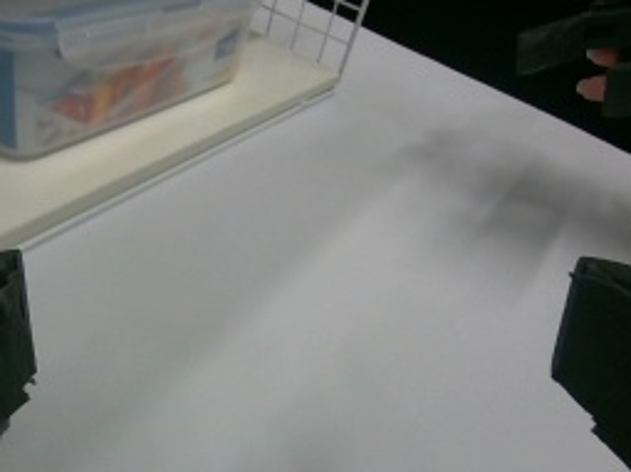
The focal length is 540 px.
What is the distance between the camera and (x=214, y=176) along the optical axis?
0.297 metres

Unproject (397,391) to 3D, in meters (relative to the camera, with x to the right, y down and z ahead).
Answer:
(0.032, 0.063, 0.222)

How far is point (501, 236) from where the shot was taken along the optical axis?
345 millimetres

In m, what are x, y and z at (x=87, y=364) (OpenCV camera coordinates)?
(-0.082, 0.046, 0.182)

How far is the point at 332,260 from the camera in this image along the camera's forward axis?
0.899 ft

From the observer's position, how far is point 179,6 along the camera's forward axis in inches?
10.31

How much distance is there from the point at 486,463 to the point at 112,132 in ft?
0.767

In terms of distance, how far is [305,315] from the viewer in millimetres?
238

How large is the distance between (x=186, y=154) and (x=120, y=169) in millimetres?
47

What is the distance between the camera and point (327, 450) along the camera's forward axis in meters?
0.190

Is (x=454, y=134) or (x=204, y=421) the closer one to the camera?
(x=204, y=421)

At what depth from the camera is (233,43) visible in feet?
1.098

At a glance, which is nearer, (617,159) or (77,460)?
(77,460)

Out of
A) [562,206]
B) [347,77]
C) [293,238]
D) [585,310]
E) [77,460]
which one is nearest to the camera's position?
[585,310]

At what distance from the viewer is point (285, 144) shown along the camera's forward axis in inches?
13.73

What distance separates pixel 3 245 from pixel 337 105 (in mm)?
279

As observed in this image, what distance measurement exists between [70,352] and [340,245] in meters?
0.147

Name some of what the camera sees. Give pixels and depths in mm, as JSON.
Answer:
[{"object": "container", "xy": [63, 43], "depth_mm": 210}]
